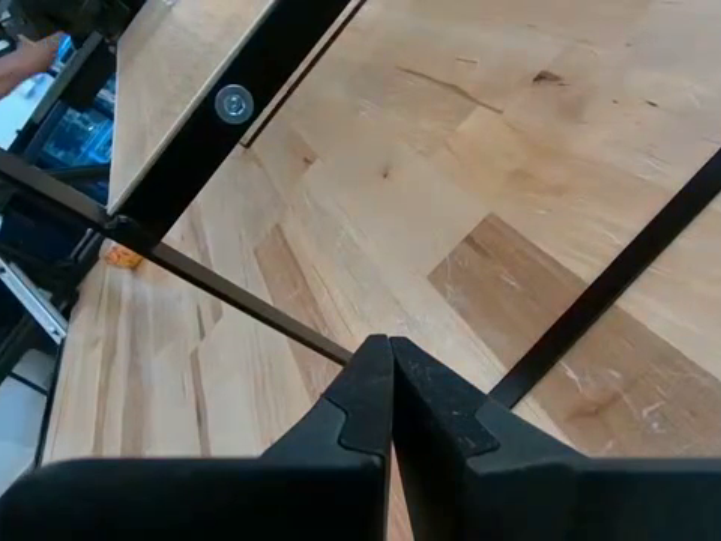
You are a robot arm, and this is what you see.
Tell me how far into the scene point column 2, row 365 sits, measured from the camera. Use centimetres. 73.5 centimetres
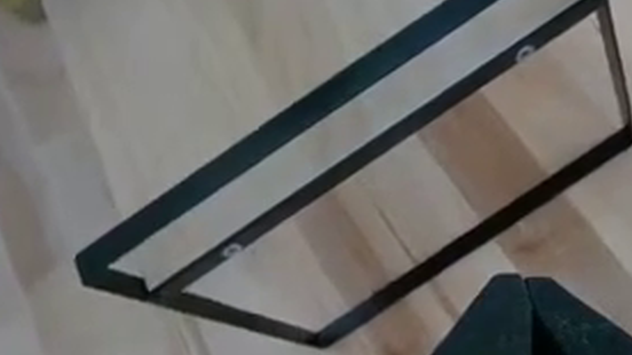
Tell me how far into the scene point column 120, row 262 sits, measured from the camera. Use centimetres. 27.2 centimetres
